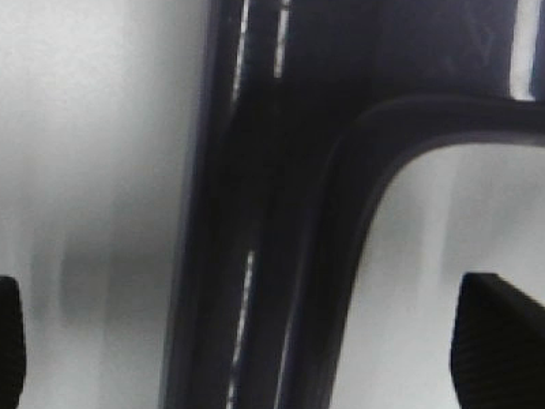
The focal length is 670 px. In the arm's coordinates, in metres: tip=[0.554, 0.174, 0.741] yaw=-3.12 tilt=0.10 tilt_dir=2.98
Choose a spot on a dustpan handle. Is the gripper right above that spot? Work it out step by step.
Dustpan handle: at (256, 258)
Spot straight below the gripper: (222, 231)
Gap right in the picture ≈ 0.008 m
Gap up in the picture ≈ -0.006 m
Picture right, in the arm's axes = (cos(yaw), sin(yaw)) = (cos(-3.12), sin(-3.12)) = (-1.000, -0.022)
Picture up, in the arm's axes = (-sin(yaw), cos(yaw)) = (0.022, -1.000)
Move = gap right × picture right + gap up × picture up = 0.008 × (-1.000, -0.022) + (-0.006) × (0.022, -1.000) = (-0.008, 0.006) m
Goal = tip + move = (0.554, 0.174) + (-0.008, 0.006) = (0.546, 0.180) m
Length of the move = √((-0.008)² + 0.006²) = 0.010 m
Lined up (within 0.02 m)? 0.010 < 0.02, so yes
